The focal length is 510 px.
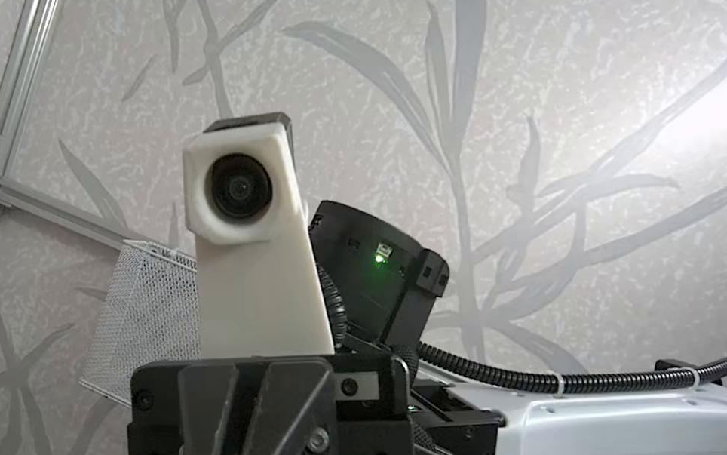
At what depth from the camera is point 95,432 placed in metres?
0.640

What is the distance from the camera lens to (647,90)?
0.753 m

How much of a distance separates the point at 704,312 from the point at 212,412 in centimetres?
74.9

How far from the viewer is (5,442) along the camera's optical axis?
24.47 inches

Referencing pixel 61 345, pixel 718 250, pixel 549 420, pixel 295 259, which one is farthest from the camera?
pixel 718 250

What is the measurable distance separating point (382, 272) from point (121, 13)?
0.635m

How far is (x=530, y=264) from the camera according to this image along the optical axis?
723 millimetres

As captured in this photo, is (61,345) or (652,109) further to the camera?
(652,109)

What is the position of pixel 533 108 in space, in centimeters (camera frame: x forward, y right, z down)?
(73.8, 19.4, -13.0)

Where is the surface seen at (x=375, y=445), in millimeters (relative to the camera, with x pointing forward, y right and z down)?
(175, 4, 71)

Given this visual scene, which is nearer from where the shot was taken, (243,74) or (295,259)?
(295,259)

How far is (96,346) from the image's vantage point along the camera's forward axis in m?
0.559

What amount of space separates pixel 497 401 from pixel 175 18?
0.631 m

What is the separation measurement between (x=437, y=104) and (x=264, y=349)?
595 mm

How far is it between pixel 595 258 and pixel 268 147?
64.9 centimetres

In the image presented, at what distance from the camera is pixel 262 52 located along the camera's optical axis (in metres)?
0.710

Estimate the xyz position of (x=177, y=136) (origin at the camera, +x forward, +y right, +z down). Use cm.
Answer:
(68.8, -25.8, -11.9)

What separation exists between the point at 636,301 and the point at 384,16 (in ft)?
1.496

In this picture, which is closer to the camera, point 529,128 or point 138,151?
point 138,151

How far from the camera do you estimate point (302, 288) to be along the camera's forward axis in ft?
0.566

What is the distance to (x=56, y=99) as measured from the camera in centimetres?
67.3

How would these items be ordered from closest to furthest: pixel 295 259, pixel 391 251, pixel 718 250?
1. pixel 295 259
2. pixel 391 251
3. pixel 718 250

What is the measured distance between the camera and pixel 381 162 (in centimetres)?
71.5
